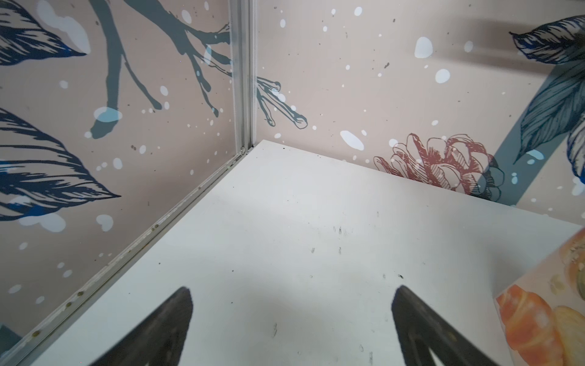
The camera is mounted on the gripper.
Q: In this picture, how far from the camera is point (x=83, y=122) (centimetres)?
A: 23.1 cm
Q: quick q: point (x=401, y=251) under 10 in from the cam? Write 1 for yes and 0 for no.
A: 0
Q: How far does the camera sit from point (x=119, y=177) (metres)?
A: 0.284 m
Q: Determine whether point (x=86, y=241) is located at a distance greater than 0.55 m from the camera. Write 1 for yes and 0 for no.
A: 0
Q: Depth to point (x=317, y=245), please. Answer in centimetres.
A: 30.4 cm
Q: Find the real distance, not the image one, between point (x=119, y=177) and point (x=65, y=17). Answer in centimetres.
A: 16.8 cm
